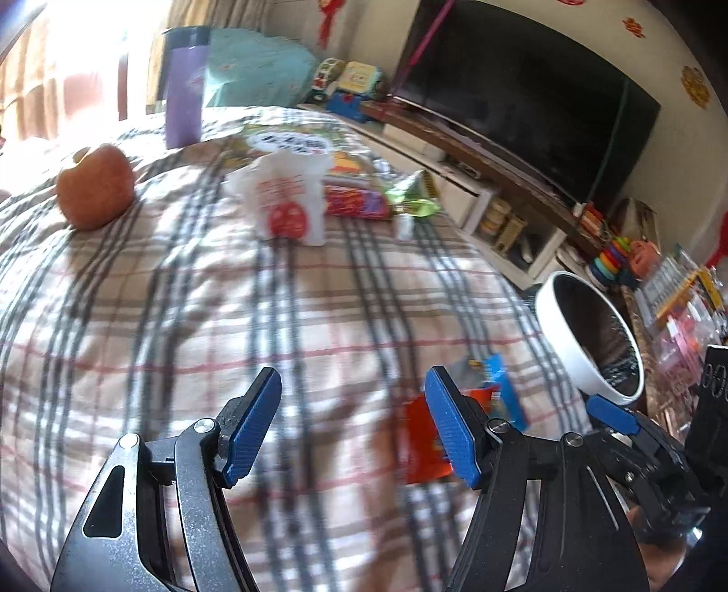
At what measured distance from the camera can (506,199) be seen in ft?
3.63

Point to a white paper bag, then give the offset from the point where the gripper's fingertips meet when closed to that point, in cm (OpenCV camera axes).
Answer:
[286,200], offset (-4.9, -11.1, 7.1)

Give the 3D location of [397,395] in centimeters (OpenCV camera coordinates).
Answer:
(2.8, 5.8, 16.0)

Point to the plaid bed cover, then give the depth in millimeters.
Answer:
(227, 318), 166 millimeters

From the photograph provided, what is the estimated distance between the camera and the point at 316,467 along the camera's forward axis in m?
0.12

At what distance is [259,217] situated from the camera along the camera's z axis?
20.3 cm

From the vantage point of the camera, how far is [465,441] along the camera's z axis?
6.9 centimetres

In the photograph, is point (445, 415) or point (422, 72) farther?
point (422, 72)

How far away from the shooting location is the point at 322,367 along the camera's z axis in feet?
0.52

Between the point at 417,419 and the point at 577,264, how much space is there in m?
1.17

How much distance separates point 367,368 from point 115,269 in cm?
20.3

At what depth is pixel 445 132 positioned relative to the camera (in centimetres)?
104.7

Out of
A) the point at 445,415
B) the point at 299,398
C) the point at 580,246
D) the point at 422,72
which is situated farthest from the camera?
the point at 422,72

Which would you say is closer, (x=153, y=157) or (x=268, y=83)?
(x=153, y=157)

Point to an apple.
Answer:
(95,186)

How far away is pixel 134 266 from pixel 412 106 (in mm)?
1489

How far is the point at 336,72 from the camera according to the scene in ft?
3.93

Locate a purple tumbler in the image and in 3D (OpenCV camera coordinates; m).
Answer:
(184, 86), at (-0.222, -0.283, 0.241)

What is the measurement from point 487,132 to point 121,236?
1.34m

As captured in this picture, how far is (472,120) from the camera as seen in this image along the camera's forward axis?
1008mm

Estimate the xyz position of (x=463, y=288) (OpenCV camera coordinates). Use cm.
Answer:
(10.2, -1.0, 24.1)
